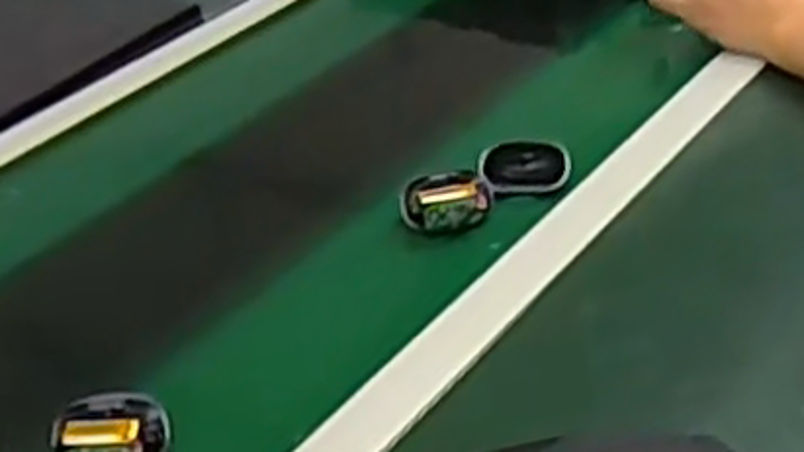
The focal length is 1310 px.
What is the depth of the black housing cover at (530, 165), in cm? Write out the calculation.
Endpoints: (477, 169), (571, 167)
True span ~ 6.0 cm
Span in pixels = sqrt((571 - 477)**2 + (169 - 167)**2) = 94 px
Distance from the camera = focal length * true span / span in pixels = 1310 * 6.0 / 94 = 83.6 cm
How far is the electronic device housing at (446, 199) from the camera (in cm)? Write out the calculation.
Endpoints: (400, 202), (492, 202)
True span ~ 5.7 cm
Span in pixels = 492 - 400 = 92 px
Distance from the camera = focal length * true span / span in pixels = 1310 * 5.7 / 92 = 81.2 cm
